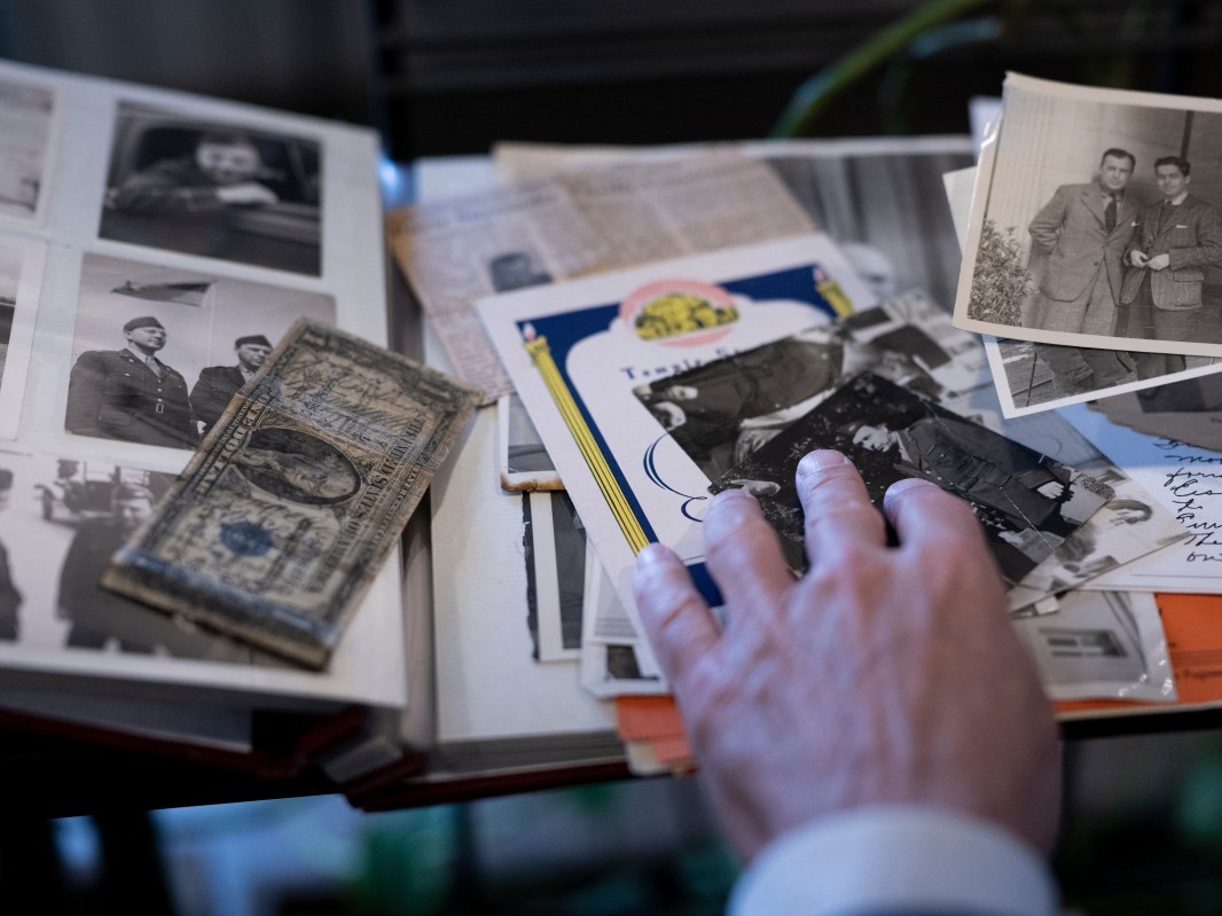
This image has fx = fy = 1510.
object width the blue and gold bordered certificate at (645, 345): 122 mm
estimated depth of the old banknote at (297, 494): 454 mm
the black and white photograph at (934, 455) camera range: 489 mm
the black and white photograph at (934, 455) grip opening: 69 mm
estimated width of the old banknote at (297, 494): 65 mm
the black and white photograph at (934, 455) measured length: 114 mm
the photograph of man in military uniform at (170, 349) measured length: 89 mm
